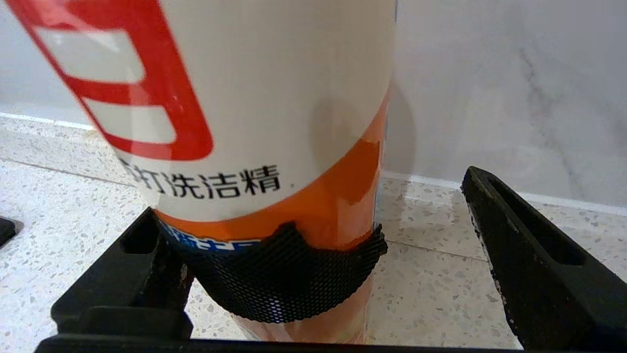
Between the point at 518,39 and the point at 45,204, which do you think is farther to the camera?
the point at 45,204

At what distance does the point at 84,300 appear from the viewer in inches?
2.52

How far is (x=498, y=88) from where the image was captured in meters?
0.148

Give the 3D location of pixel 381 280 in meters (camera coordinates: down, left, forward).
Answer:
(0.058, -0.039, 0.186)

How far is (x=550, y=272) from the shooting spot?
7.3cm

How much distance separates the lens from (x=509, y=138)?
0.162 m

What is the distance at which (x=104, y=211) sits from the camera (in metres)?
0.240

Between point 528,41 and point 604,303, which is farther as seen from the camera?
point 528,41

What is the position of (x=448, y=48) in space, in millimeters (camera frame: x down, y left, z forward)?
(-60, -60, 144)

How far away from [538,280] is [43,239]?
28.8 cm

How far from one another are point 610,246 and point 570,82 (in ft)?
0.328

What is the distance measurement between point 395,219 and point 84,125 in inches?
9.67

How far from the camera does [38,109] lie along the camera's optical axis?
0.857 ft

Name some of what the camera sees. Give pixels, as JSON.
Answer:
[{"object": "dish soap bottle", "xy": [254, 97]}]

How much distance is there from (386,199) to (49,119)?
0.920 ft

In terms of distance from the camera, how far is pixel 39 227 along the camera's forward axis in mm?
231

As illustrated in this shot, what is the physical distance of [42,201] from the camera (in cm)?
25.1

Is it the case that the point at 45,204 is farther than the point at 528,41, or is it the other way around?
the point at 45,204
